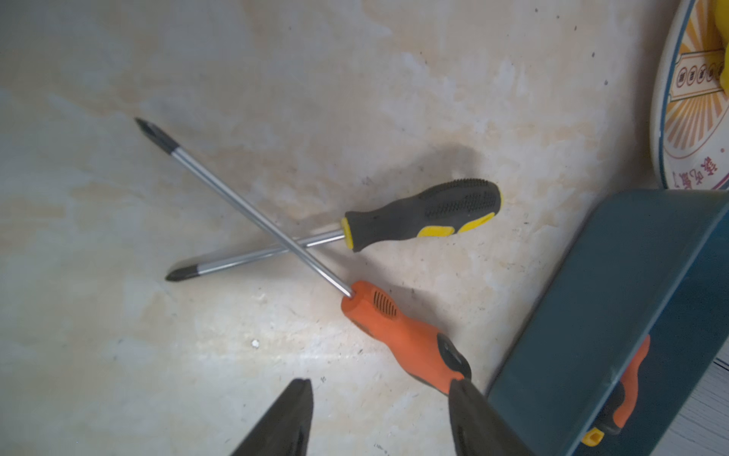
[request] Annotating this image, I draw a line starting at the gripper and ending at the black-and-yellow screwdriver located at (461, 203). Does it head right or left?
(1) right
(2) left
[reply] 1
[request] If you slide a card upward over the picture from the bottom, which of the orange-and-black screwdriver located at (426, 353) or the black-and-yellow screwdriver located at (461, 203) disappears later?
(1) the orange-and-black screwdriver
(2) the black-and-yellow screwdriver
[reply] 2
